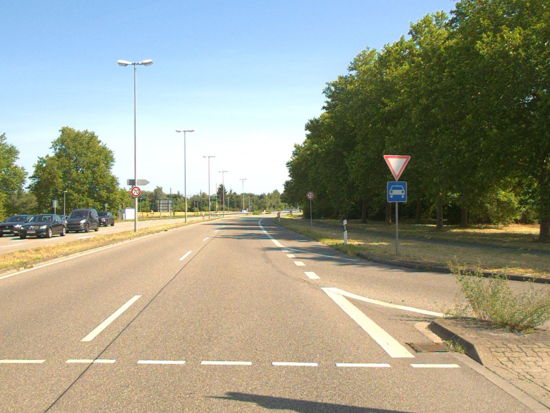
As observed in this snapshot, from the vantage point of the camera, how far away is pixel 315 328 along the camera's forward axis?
769 cm

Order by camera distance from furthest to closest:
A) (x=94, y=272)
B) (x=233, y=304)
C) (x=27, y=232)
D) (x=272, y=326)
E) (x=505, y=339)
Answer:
(x=27, y=232), (x=94, y=272), (x=233, y=304), (x=272, y=326), (x=505, y=339)

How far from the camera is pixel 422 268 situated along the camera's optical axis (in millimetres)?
15582

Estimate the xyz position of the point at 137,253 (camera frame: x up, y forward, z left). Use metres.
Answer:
(-1.60, 20.82, 4.92)

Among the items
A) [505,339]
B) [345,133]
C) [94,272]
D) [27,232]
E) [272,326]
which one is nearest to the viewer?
[505,339]

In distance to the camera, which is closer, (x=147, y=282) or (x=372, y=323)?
(x=372, y=323)

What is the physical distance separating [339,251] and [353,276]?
874 cm

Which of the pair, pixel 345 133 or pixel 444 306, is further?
pixel 345 133

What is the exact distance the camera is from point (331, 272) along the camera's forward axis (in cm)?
1469

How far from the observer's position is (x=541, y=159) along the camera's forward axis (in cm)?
2830

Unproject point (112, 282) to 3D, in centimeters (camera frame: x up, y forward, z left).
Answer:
(-156, 1241, 346)

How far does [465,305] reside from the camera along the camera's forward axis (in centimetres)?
828

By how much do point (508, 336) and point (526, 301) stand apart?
0.61 meters

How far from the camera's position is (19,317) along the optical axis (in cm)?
844

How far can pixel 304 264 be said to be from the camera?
16738 mm

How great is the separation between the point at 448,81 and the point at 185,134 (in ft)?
136

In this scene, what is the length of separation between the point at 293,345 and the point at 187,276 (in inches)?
283

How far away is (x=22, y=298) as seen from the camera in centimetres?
1013

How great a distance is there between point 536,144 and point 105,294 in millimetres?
23781

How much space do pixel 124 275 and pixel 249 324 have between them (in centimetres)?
680

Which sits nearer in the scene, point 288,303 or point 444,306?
point 444,306

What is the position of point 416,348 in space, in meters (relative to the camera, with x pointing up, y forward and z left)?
(-1.54, 6.72, -1.61)

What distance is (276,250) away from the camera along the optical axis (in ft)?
75.2
